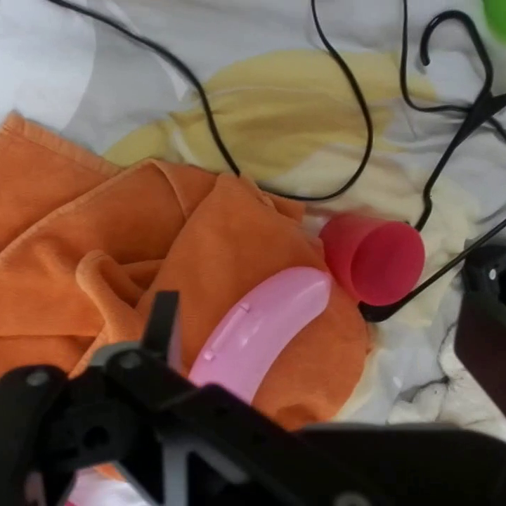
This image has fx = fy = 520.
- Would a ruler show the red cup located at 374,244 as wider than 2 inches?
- Yep.
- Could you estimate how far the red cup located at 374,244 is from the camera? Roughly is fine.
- 18 inches.
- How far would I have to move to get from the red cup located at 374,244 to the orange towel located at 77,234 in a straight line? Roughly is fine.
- 10 inches.
